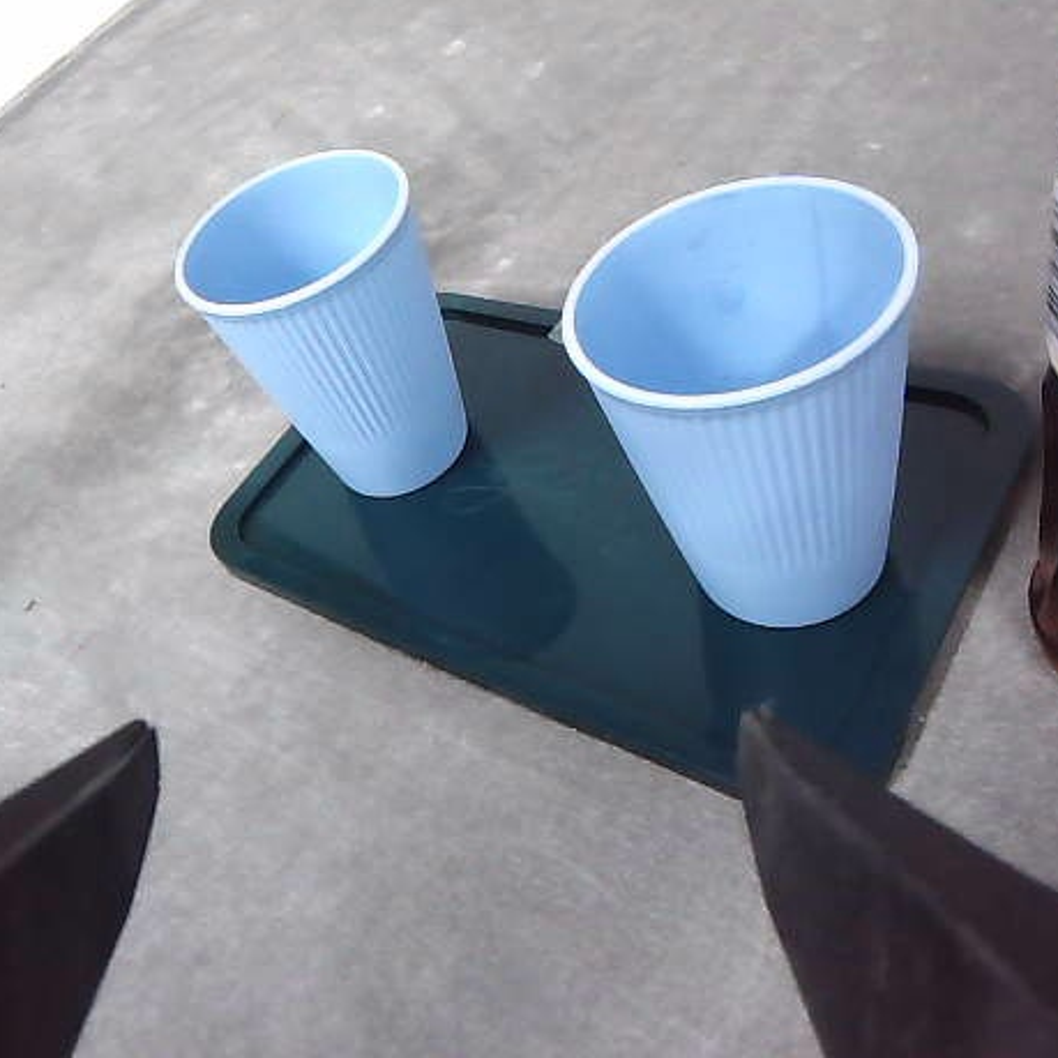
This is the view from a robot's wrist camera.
In the image, should the blue cup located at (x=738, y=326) move up or down to reach the tray located at (x=529, y=572)? -> down
left or right: which way does the tray located at (x=529, y=572) go to reach the blue cup? -> right
With an aperture of 10 cm, is the gripper too narrow for the blue cup? -> no
